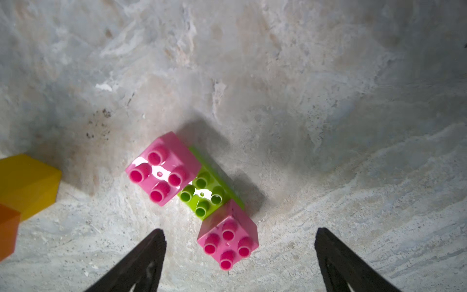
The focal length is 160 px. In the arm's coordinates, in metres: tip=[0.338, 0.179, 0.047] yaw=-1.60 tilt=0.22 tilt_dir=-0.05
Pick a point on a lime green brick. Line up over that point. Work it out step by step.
Lime green brick: at (208, 193)
Where the gripper would land: (238, 219)
Gap right in the image ≈ -0.022 m
Gap up in the image ≈ 0.009 m
Image right, in the arm's axes = (cos(yaw), sin(yaw)) = (cos(-1.60), sin(-1.60)) = (-0.029, -1.000)
Image up, in the arm's axes = (-sin(yaw), cos(yaw)) = (1.000, -0.029)
Move = gap right × image right + gap up × image up = -0.022 × (-0.029, -1.000) + 0.009 × (1.000, -0.029) = (0.010, 0.022) m
Target = tip + move = (0.338, 0.179) + (0.010, 0.022) = (0.348, 0.201) m
Length of the move = √(0.010² + 0.022²) = 0.024 m
Already lined up (within 0.02 m)? 0.024 ≥ 0.02, so no
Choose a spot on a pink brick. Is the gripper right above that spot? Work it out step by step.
Pink brick: at (166, 166)
Where the gripper would land: (238, 219)
Gap right in the image ≈ -0.044 m
Gap up in the image ≈ 0.036 m
Image right, in the arm's axes = (cos(yaw), sin(yaw)) = (cos(-1.60), sin(-1.60)) = (-0.029, -1.000)
Image up, in the arm's axes = (-sin(yaw), cos(yaw)) = (1.000, -0.029)
Move = gap right × image right + gap up × image up = -0.044 × (-0.029, -1.000) + 0.036 × (1.000, -0.029) = (0.037, 0.043) m
Target = tip + move = (0.338, 0.179) + (0.037, 0.043) = (0.375, 0.222) m
Length of the move = √(0.037² + 0.043²) = 0.057 m
Lined up (within 0.02 m)? 0.057 ≥ 0.02, so no
